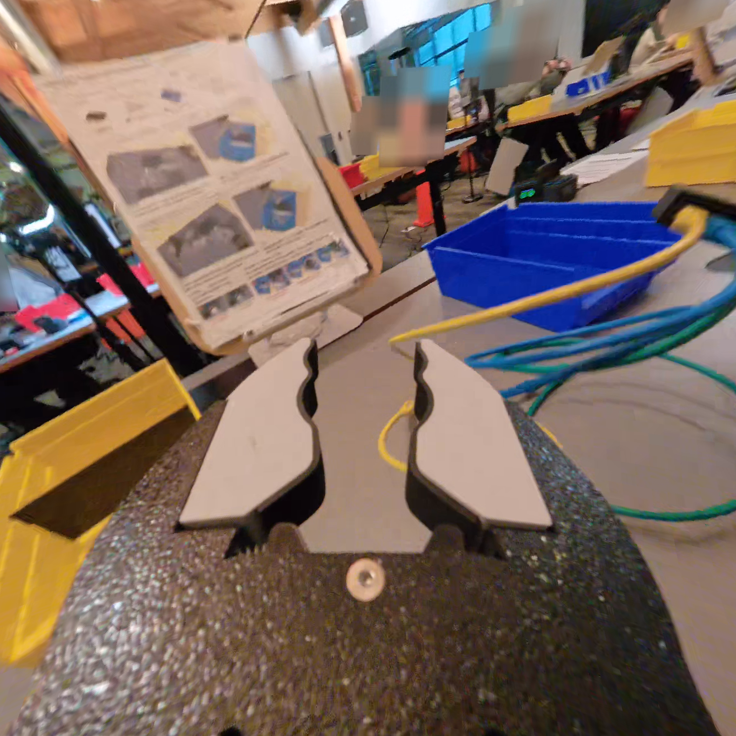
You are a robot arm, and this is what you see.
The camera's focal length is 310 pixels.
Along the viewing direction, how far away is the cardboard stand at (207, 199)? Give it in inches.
~18.3 inches
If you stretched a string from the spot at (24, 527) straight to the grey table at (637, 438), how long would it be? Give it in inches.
~24.7 inches
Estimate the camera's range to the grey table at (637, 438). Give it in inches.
~11.3 inches
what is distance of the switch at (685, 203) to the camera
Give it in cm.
~20.6 centimetres
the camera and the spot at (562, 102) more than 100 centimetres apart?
yep
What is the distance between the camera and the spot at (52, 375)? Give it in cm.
~159.6 centimetres
